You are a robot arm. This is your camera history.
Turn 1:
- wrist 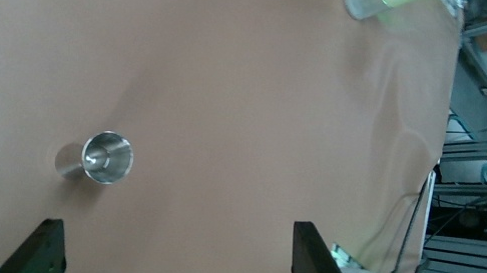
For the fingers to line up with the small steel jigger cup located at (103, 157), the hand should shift 8.9 cm left.
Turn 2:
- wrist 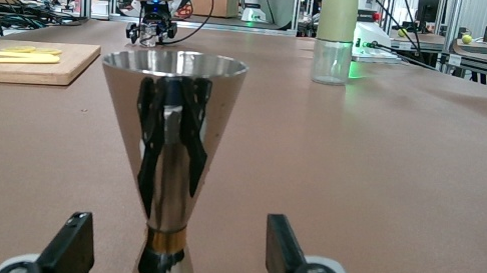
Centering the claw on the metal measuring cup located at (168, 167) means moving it 0.0 cm left and 4.1 cm up.
